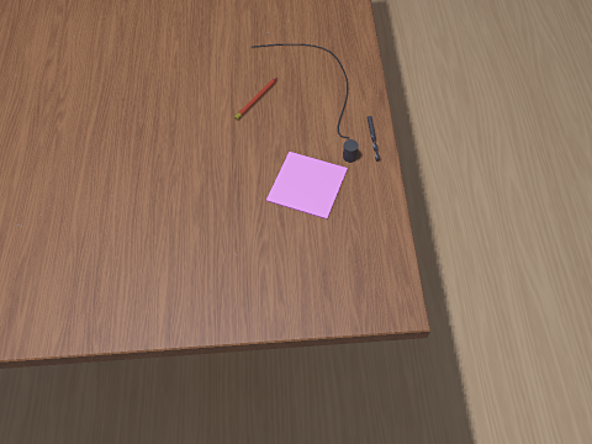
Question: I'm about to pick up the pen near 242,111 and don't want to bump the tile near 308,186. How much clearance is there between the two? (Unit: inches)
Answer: Approximately 4.4 in.

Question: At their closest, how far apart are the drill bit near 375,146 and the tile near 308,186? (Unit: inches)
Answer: Approximately 1.9 in.

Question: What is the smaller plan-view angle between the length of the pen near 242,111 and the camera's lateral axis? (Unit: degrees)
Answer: Approximately 54 degrees.

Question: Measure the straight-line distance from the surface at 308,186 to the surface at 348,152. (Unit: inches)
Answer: Approximately 3.3 in.

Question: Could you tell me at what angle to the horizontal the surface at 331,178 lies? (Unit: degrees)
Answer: Approximately 0 degrees.

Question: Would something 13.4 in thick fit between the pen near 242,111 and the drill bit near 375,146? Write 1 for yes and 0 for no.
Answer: 0

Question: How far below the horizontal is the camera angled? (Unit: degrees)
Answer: Approximately 59 degrees.

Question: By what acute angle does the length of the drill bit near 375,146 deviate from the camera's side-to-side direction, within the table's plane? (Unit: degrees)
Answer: Approximately 85 degrees.

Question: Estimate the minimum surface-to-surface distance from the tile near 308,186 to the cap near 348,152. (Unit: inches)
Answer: Approximately 0.5 in.

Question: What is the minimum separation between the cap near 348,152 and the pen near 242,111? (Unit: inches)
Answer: Approximately 7.2 in.

